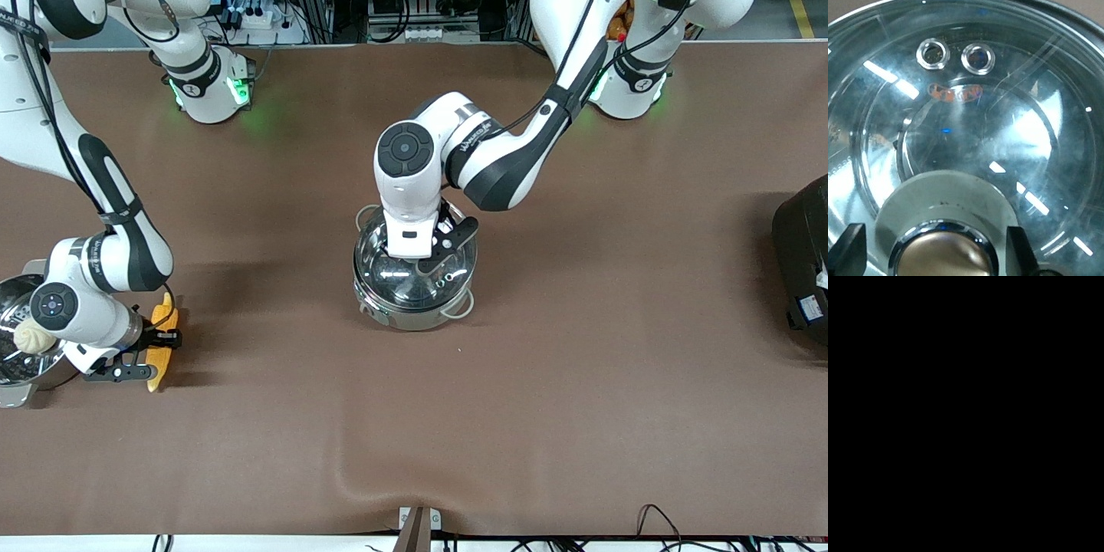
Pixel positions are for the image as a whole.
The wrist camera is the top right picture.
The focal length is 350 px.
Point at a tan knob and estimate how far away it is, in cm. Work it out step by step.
Position in the image: (941, 269)
Endpoints: (895, 274), (991, 274)
Apparent size = 991 - 895 = 96 px
Actual size ~ 3.8 cm
Distance = focal length * actual size / apparent size = 350 * 3.8 / 96 = 13.9 cm
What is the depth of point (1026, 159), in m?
0.281
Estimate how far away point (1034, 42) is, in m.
0.206
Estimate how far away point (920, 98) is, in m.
0.245
